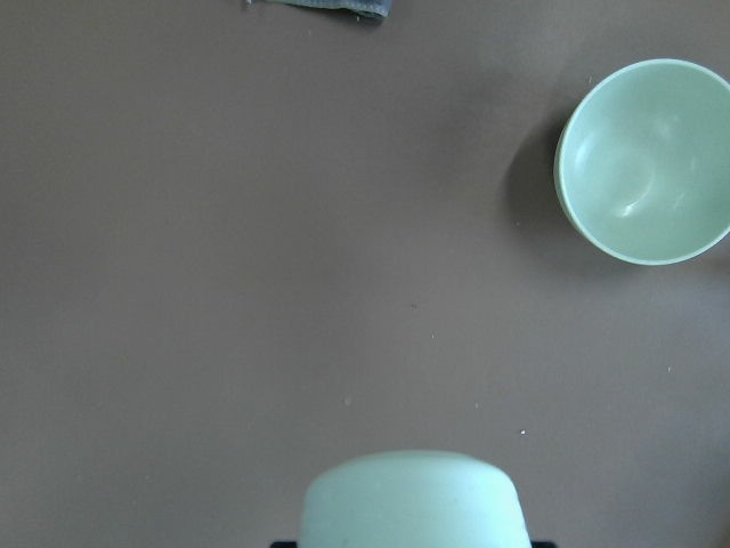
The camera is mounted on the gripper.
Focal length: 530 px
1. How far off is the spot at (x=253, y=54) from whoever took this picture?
38.9 centimeters.
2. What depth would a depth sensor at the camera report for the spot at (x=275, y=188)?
40.0 centimeters.
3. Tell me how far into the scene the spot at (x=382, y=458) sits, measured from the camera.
13.2 centimeters.
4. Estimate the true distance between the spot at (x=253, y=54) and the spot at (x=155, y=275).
18.2 centimeters.
